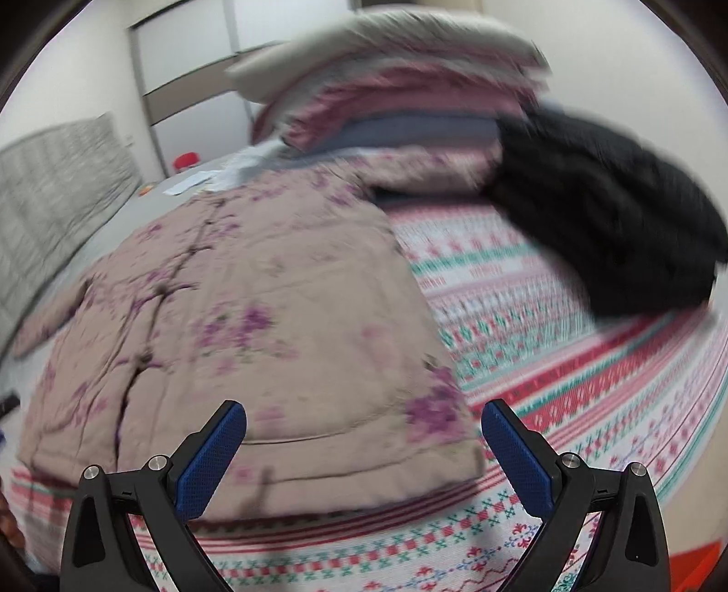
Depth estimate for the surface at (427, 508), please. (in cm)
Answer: about 12 cm
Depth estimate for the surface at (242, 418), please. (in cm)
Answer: about 10 cm
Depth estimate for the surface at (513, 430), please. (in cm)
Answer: about 8 cm
